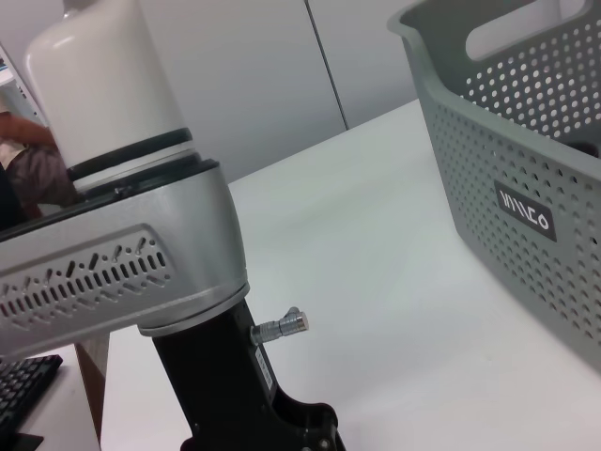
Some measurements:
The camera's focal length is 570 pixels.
Q1. Tell me by how much the surface at (319, 85) is farther from the camera than the surface at (116, 193). Report lengths in inches.
A1. 22.6

Q2. Tell me by how much the surface at (342, 121) is farther from the camera than the surface at (121, 240). Report lengths in inches.
A2. 24.1

Q3. Tell me by how much the surface at (289, 71) is farther from the camera than the surface at (81, 254). Report lengths in inches.
A3. 22.1

Q4. What distance is the surface at (424, 255) from the camera at? Report lengths in inches.
A4. 19.3

